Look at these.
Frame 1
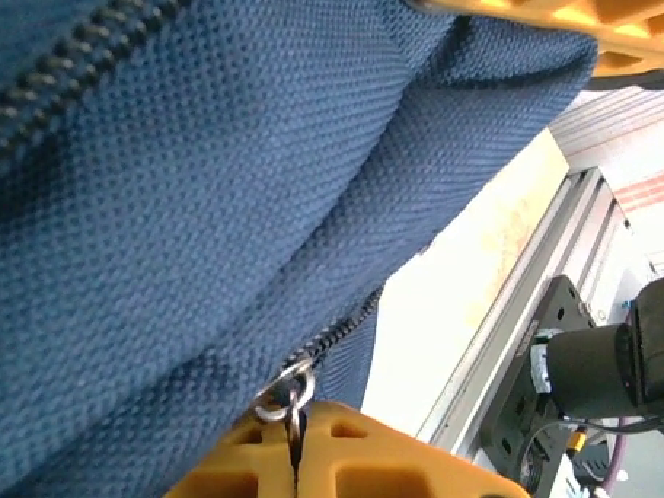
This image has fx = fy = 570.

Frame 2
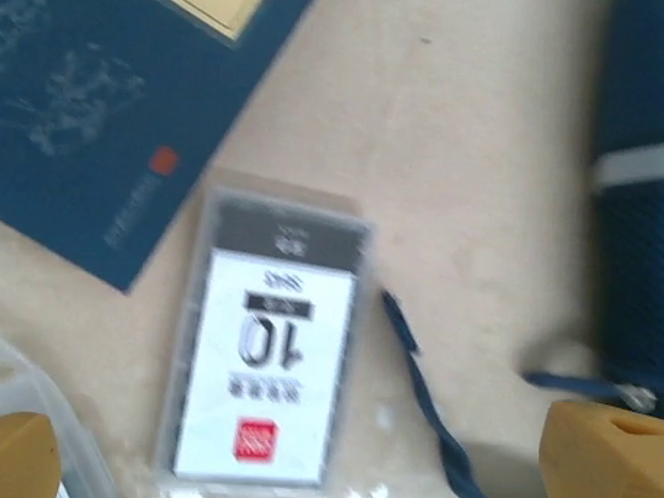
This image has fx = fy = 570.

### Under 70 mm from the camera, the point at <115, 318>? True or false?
False.

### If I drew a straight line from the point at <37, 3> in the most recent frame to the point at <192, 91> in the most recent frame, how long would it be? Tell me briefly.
Roughly 48 mm in a straight line.

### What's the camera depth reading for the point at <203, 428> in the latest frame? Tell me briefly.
165 mm, roughly.

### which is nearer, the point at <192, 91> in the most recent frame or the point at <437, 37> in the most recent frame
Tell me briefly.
The point at <192, 91> in the most recent frame.

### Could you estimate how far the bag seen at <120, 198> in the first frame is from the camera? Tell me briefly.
About 47 mm.

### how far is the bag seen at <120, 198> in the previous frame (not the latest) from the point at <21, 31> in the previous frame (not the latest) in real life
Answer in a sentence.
It's about 15 mm.

